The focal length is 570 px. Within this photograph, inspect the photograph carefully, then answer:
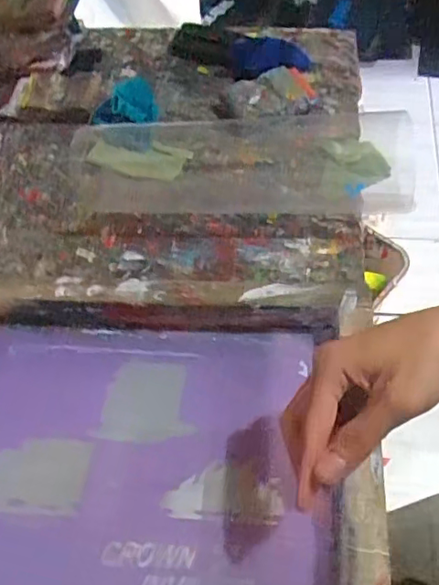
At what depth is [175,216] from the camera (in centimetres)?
56.2

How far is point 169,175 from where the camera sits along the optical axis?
0.596m

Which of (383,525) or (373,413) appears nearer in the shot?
(373,413)

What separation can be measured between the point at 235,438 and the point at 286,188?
0.258 metres

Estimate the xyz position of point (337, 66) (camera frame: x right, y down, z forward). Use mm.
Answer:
(143, -276, 671)

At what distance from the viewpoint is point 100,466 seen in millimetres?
450

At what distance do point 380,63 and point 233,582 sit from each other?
1.385m

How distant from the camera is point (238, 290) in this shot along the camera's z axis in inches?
18.72

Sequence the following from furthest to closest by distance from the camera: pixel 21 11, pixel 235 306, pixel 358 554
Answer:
pixel 21 11 → pixel 235 306 → pixel 358 554

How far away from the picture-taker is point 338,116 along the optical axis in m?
0.630

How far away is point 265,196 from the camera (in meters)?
0.568

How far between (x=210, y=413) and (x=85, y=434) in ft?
0.328

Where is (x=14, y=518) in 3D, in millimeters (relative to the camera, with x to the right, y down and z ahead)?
(-150, 165, 435)

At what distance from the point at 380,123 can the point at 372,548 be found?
1.121 m

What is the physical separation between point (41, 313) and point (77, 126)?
0.236 meters

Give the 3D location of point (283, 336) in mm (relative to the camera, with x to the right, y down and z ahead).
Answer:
(56, 38, 489)

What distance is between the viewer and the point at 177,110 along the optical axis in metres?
0.655

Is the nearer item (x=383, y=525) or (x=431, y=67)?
(x=383, y=525)

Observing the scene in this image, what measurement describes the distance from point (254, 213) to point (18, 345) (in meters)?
0.245

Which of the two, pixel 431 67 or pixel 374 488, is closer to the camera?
pixel 374 488

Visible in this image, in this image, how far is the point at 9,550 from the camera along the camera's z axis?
425mm

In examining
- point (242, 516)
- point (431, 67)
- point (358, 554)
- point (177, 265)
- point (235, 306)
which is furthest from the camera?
point (431, 67)

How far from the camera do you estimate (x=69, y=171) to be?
0.603 meters
